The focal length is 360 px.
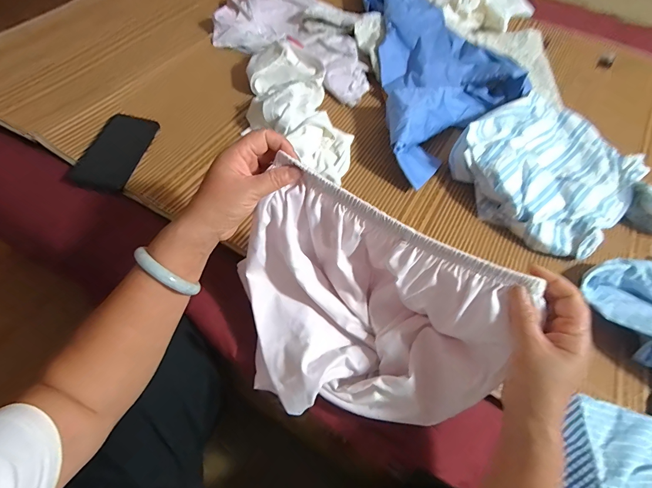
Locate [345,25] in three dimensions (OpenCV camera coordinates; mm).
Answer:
(43, -474, 782)

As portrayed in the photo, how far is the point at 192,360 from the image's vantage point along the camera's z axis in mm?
469

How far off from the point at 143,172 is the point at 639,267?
0.77 m

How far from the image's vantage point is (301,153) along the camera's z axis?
0.59 metres

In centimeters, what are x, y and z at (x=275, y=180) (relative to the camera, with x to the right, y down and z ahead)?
(-5.1, -6.5, 36.9)

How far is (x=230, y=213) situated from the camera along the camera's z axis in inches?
14.06

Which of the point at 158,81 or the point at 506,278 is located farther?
the point at 158,81

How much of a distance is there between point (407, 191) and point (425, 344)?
0.28 metres

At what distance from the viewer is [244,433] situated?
661mm

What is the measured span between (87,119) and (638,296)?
0.92 m

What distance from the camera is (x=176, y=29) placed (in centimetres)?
78.1

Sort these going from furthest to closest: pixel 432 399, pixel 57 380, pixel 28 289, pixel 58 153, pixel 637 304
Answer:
pixel 28 289
pixel 58 153
pixel 637 304
pixel 432 399
pixel 57 380

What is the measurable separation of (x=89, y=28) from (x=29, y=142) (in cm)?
31.9

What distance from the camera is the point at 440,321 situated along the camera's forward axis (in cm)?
39.5

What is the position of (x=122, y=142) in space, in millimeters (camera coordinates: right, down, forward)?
(-334, -166, 593)

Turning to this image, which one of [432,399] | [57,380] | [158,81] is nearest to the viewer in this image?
[57,380]

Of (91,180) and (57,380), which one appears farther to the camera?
(91,180)

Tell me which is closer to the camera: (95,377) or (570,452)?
(95,377)

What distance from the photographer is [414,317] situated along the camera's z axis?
447mm

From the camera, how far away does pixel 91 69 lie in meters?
0.68

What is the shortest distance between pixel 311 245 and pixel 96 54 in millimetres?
628

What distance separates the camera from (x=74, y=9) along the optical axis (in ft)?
2.51

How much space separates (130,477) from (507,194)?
25.12 inches
